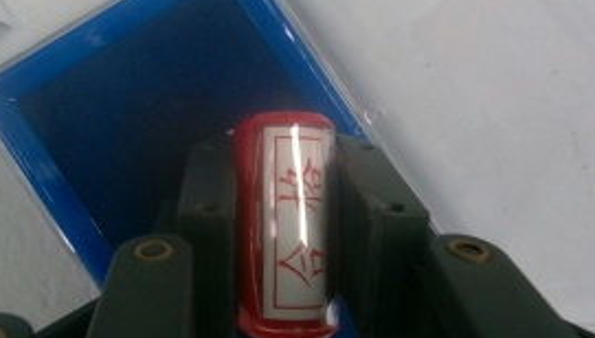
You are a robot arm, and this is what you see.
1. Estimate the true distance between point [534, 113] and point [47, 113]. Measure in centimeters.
15.2 centimeters.
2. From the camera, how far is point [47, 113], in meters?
0.117 meters.
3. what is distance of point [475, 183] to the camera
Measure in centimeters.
16.2 centimeters.
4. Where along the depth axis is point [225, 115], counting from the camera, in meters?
0.129 meters.
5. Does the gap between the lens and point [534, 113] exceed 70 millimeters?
Yes.
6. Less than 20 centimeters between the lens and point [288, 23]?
Yes.
